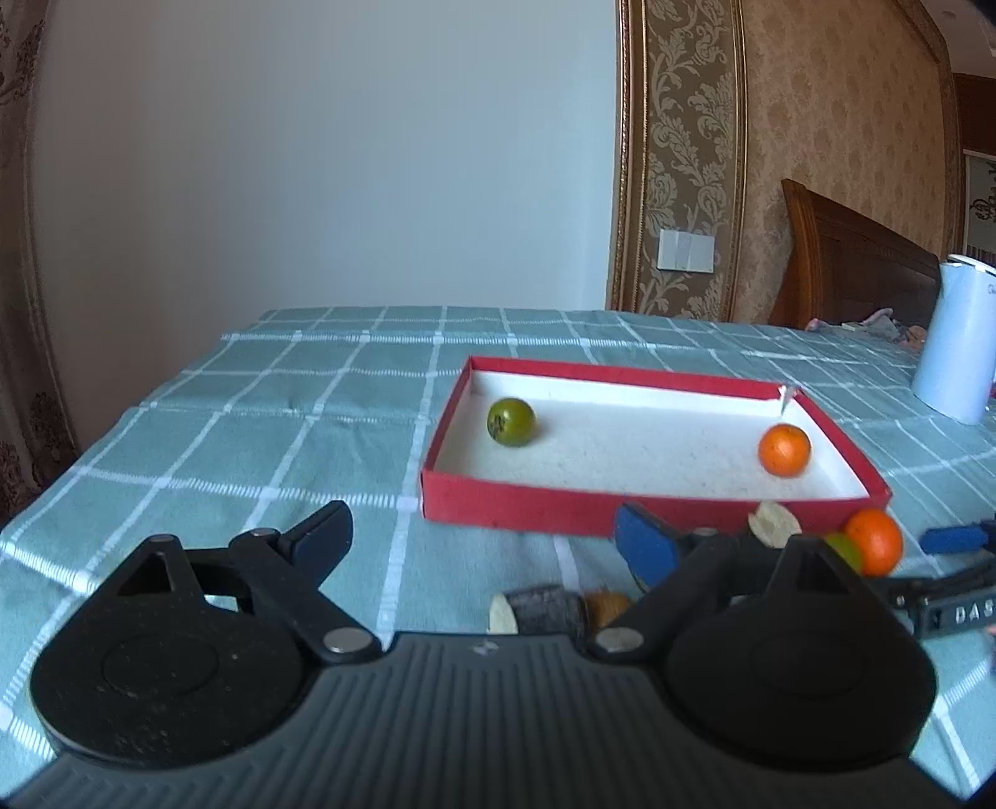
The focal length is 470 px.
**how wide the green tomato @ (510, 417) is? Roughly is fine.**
3cm

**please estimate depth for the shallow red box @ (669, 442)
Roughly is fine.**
35cm

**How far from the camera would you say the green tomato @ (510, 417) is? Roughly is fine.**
32cm

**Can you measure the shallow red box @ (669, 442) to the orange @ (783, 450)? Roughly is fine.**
9cm

